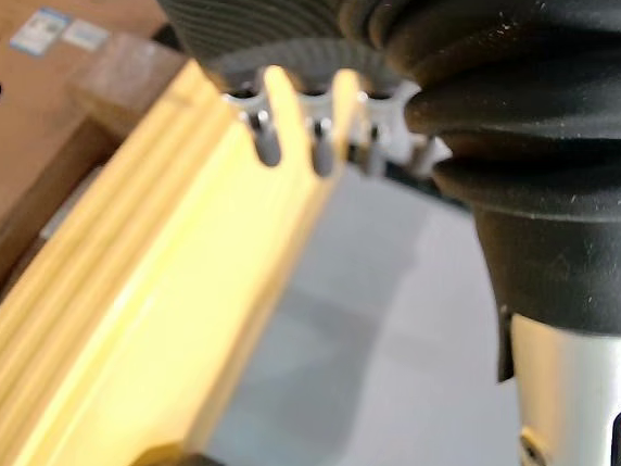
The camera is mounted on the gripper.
From where the picture was taken, pixel (56, 33) is about 16.1 in away.
The camera's distance to pixel (319, 19) comes out to 3.0 in.
The estimated distance from pixel (54, 300) to pixel (46, 177) is 10.1 in.
The 3D distance between pixel (29, 432) and pixel (319, 19) comes to 7.9 in.
From the lens, pixel (54, 300) is about 6.8 in away.
From pixel (201, 136) to pixel (56, 33) it is 13.8 in.
Between pixel (201, 136) and pixel (29, 432), the greater distance from the camera belongs to pixel (201, 136).
Of pixel (169, 90) and pixel (46, 177), the shallower in depth is pixel (169, 90).
